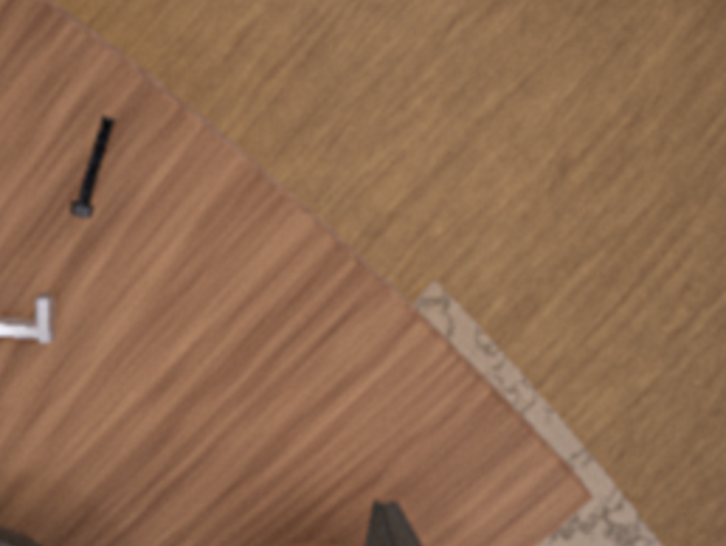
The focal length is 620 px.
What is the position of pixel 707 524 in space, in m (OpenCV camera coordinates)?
(1.214, 0.785, 1.764)

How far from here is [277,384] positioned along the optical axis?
25.7cm

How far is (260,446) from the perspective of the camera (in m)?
0.265

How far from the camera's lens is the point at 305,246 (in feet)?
0.788

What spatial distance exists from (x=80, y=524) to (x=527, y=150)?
111.8 centimetres

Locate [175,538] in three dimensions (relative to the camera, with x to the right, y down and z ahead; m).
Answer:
(-0.089, 0.131, 0.273)

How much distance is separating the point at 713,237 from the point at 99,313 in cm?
152.0

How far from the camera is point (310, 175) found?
1.125 metres

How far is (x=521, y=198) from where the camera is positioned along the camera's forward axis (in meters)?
1.233

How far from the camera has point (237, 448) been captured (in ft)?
0.863

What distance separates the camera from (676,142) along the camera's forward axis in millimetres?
1276

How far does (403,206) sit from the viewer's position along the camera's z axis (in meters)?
1.184
